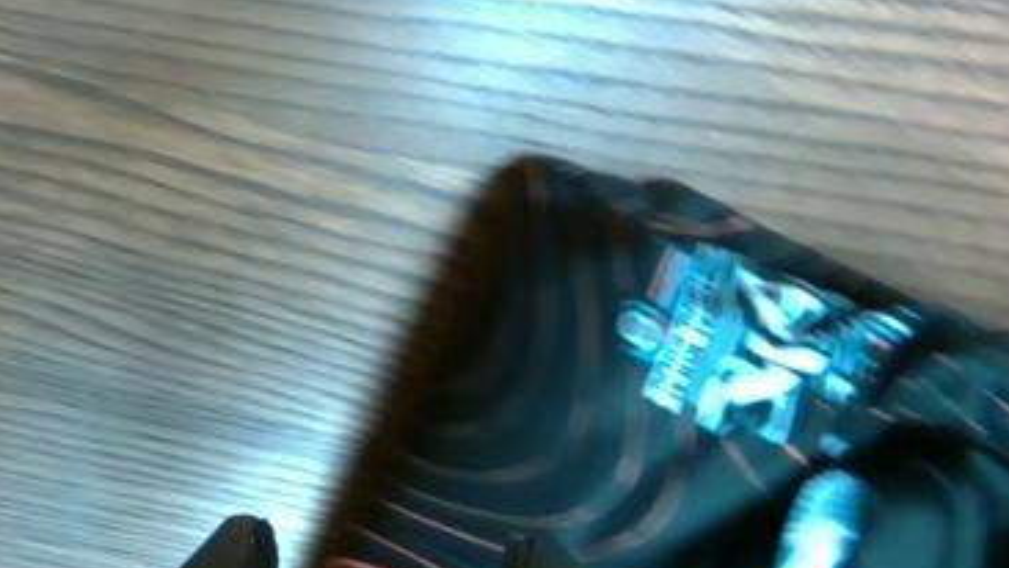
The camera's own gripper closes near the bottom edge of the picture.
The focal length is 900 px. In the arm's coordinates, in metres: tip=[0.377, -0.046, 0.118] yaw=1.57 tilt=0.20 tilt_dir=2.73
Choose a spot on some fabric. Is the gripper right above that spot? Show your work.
Fabric: at (916, 522)
Going straight down, the gripper lands at: (350, 248)
Gap right in the picture ≈ 0.124 m
Gap up in the picture ≈ -0.053 m
Picture right, in the arm's axes = (cos(yaw), sin(yaw)) = (cos(1.57), sin(1.57)) = (0.001, 1.000)
Picture up, in the arm's axes = (-sin(yaw), cos(yaw)) = (-1.000, 0.001)
Move = gap right × picture right + gap up × picture up = 0.124 × (0.001, 1.000) + (-0.053) × (-1.000, 0.001) = (0.053, 0.124) m
Goal = tip + move = (0.377, -0.046) + (0.053, 0.124) = (0.430, 0.078) m
Length of the move = √(0.053² + 0.124²) = 0.135 m
Lined up (within 0.02 m)? 0.135 ≥ 0.02, so no
